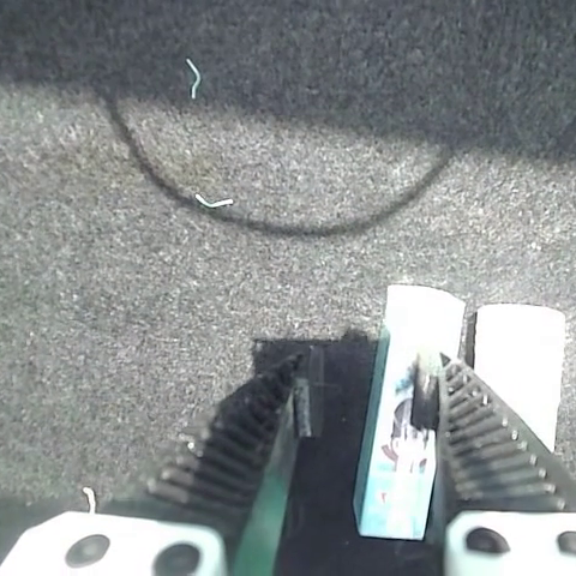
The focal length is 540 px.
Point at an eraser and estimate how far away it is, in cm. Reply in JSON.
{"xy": [424, 317], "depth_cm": 12.5}
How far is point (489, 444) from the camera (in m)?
0.098
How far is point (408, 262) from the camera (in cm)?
13.2
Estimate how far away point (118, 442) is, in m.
0.139
